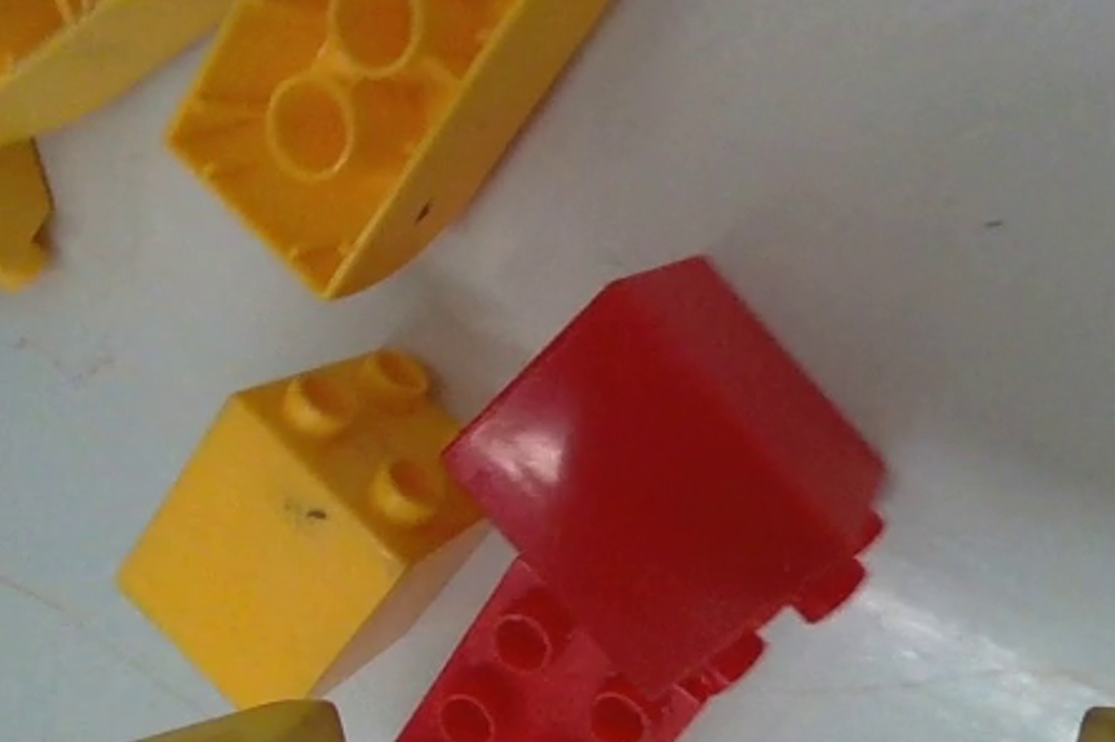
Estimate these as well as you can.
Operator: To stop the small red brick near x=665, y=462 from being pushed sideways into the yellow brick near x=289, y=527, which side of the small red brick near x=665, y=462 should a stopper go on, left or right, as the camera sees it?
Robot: Left.
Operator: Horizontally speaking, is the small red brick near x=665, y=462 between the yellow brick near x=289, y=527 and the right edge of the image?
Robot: Yes.
